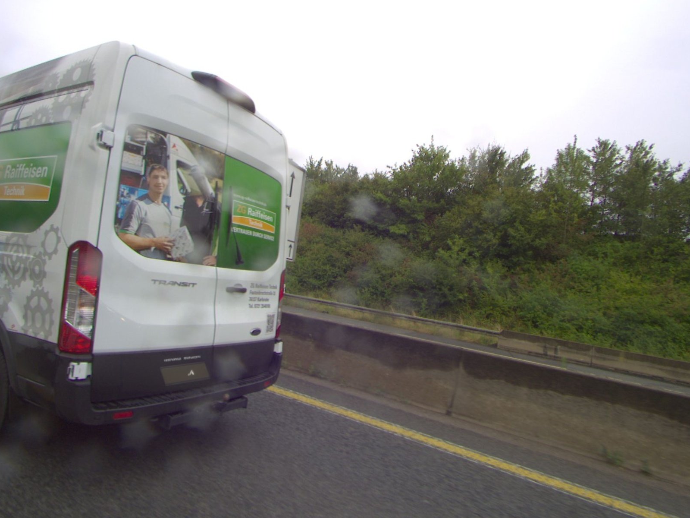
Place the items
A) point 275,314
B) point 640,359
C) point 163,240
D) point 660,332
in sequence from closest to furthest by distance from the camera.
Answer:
point 163,240 < point 275,314 < point 640,359 < point 660,332

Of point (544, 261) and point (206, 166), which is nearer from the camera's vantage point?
point (206, 166)

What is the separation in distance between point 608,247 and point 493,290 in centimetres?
851

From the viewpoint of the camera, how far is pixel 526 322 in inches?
979

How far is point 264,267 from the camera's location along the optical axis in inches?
136

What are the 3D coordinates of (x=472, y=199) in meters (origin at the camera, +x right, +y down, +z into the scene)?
(9.20, -4.10, 31.22)

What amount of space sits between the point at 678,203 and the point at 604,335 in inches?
457

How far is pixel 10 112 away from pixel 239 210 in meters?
1.89

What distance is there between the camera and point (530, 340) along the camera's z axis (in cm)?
2068

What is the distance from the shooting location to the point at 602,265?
26.9m

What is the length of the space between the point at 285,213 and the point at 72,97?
1.71 metres

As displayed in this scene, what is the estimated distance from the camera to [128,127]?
8.13 ft

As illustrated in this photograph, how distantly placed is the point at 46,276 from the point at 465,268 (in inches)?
1105

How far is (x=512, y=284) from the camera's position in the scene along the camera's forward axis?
29.3 m

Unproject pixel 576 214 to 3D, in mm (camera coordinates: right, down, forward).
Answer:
(14812, -2698, 27798)

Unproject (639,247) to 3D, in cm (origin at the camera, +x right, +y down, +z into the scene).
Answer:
(2002, -70, 2963)

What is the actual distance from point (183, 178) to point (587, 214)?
36.4 meters

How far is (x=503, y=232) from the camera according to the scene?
29766mm

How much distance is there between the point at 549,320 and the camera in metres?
25.1

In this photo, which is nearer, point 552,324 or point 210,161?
point 210,161

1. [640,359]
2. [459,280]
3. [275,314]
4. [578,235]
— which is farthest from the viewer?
[578,235]

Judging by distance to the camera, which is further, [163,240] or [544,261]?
[544,261]

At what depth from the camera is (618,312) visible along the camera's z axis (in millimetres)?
23373
